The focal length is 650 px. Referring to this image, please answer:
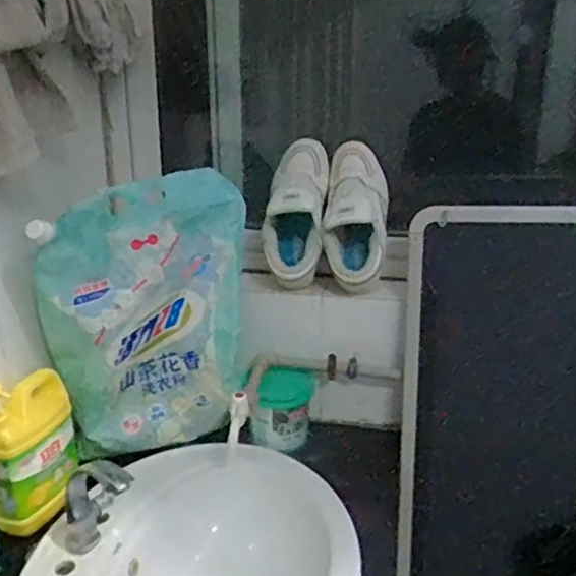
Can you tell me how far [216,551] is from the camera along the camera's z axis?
1.05m

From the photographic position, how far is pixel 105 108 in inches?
48.20

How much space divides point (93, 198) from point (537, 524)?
100.6 cm

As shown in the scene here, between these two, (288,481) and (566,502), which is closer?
(288,481)

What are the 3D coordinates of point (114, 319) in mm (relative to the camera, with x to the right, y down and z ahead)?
(-281, 50, 1067)

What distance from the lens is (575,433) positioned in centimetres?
115.8

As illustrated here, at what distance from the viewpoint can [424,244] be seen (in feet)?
3.74

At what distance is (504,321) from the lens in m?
1.21

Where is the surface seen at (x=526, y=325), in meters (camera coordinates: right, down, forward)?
(0.429, 0.067, 1.170)

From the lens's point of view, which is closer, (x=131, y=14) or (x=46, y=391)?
(x=46, y=391)

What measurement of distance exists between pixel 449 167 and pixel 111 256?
568 mm

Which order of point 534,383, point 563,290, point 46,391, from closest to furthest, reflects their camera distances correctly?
point 46,391, point 563,290, point 534,383

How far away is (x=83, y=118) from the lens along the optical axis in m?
1.19

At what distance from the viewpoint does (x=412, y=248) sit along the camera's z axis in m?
1.15

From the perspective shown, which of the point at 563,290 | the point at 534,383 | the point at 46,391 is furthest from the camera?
the point at 534,383

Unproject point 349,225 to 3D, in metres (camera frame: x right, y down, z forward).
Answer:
(0.105, -0.106, 1.110)

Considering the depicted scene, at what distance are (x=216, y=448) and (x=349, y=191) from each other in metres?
0.50

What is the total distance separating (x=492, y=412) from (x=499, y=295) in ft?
0.83

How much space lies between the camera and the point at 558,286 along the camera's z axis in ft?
3.65

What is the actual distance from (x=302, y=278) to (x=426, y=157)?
0.31 meters

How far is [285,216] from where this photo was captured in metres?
1.16

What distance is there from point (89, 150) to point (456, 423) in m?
0.91
